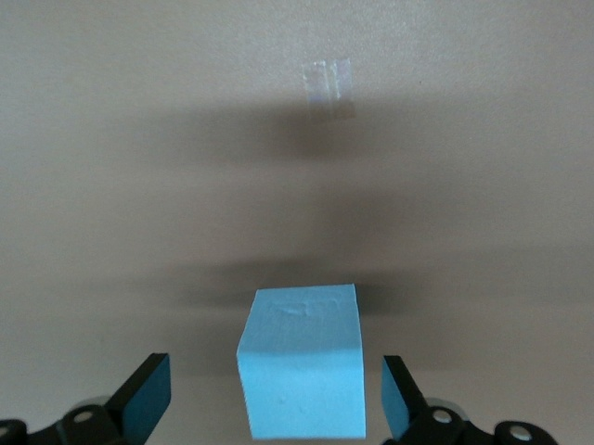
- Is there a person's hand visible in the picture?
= No, there isn't.
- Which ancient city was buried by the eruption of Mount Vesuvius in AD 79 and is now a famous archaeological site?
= Pompeii was buried by the eruption and is now a famous archaeological site.
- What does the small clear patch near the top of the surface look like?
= It looks like a shiny, see-through strip of tape with pale streaks running along it.
- Tell me the distance from the viewpoint to the matte blue cube at pixel <303, 359>. (in centimetres) Just the number.
= 17.4
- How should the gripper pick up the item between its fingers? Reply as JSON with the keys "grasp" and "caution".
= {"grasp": "Centre the fingers on two opposite side faces and close them evenly.", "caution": "Use only as much force as needed to hold it steady, and check the grip before lifting."}
